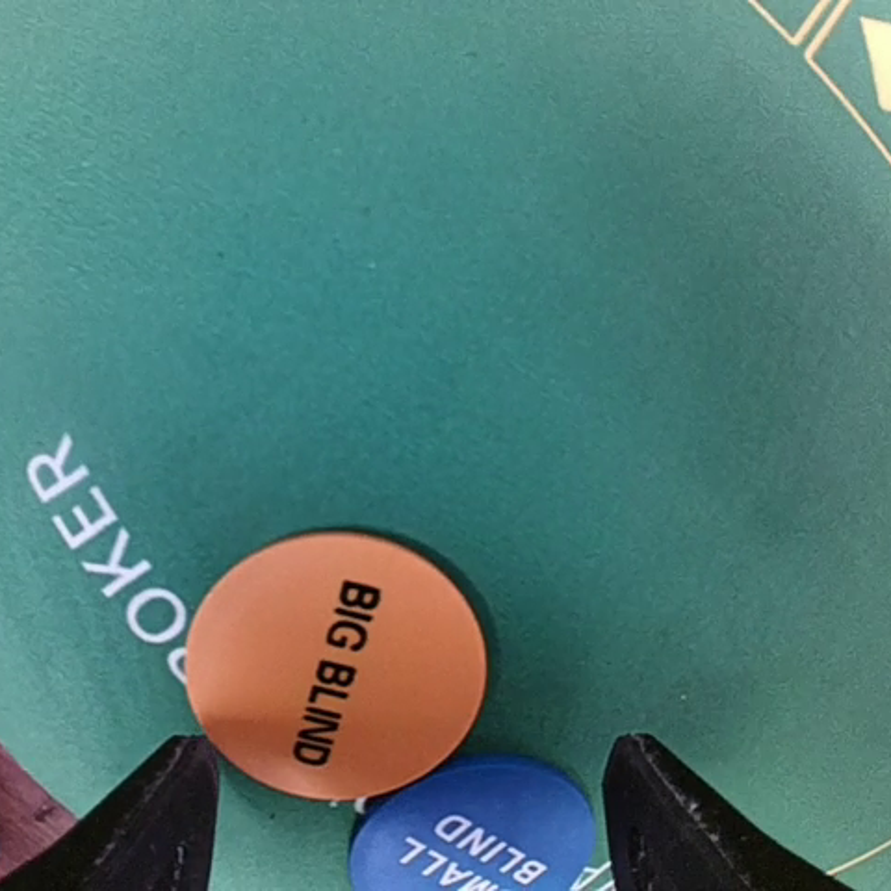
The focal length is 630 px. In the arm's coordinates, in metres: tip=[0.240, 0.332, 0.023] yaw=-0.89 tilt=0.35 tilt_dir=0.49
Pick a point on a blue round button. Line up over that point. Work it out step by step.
Blue round button: pixel (489, 825)
Spot straight below the gripper: (408, 761)
Offset right in the picture ≈ 0.015 m
Offset up in the picture ≈ -0.017 m
Picture right, in the arm's axes = (cos(yaw), sin(yaw)) = (cos(-0.89), sin(-0.89)) = (0.629, -0.777)
Picture up, in the arm's axes = (-sin(yaw), cos(yaw)) = (0.777, 0.629)
Move = offset right × picture right + offset up × picture up = 0.015 × (0.629, -0.777) + (-0.017) × (0.777, 0.629) = (-0.004, -0.022) m
New position = tip + move = (0.240, 0.332) + (-0.004, -0.022) = (0.236, 0.310) m
Distance to move = √((-0.004)² + (-0.022)²) = 0.022 m
Lined up before the move (within 0.02 m)? 0.022 ≥ 0.02, so no
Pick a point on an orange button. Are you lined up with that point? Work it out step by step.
Orange button: pixel (336, 650)
Spot straight below the gripper: (408, 761)
Offset right in the picture ≈ -0.012 m
Offset up in the picture ≈ 0.022 m
Picture right, in the arm's axes = (cos(yaw), sin(yaw)) = (cos(-0.89), sin(-0.89)) = (0.629, -0.777)
Picture up, in the arm's axes = (-sin(yaw), cos(yaw)) = (0.777, 0.629)
Move = offset right × picture right + offset up × picture up = -0.012 × (0.629, -0.777) + 0.022 × (0.777, 0.629) = (0.010, 0.023) m
New position = tip + move = (0.240, 0.332) + (0.010, 0.023) = (0.250, 0.355) m
Distance to move = √(0.010² + 0.023²) = 0.025 m
Lined up (within 0.02 m)? 0.025 ≥ 0.02, so no
